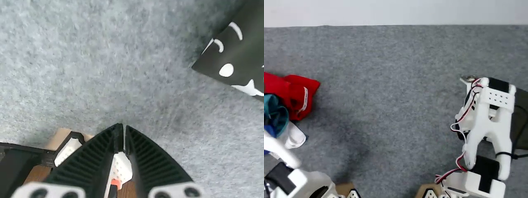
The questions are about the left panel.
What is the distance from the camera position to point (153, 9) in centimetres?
14.0

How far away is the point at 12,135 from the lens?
0.849ft

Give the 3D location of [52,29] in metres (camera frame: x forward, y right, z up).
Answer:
(0.159, -0.071, 0.060)

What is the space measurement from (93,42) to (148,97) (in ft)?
0.243

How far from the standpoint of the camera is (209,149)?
0.734ft

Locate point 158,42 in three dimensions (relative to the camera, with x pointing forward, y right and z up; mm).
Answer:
(154, 18, 48)

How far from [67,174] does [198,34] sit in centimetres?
13.2

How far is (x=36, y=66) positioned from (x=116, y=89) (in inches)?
3.24

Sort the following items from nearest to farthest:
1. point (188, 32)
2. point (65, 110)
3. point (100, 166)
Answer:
1. point (100, 166)
2. point (188, 32)
3. point (65, 110)

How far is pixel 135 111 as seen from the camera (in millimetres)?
203

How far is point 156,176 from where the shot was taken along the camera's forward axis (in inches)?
3.38

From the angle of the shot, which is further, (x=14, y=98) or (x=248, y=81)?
(x=14, y=98)

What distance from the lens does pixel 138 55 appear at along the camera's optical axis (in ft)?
0.536

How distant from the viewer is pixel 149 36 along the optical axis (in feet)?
0.499

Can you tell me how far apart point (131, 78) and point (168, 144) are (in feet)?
0.333

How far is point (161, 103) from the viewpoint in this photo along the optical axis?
0.630ft

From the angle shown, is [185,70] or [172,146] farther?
[172,146]

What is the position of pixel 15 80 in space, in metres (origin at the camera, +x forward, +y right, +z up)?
(0.199, -0.128, 0.020)

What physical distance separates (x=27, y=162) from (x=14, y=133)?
0.047 metres

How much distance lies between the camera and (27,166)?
0.886 feet

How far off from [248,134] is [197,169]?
8.2 centimetres

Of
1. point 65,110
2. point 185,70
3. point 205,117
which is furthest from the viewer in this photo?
point 65,110

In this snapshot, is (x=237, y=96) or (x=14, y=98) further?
(x=14, y=98)
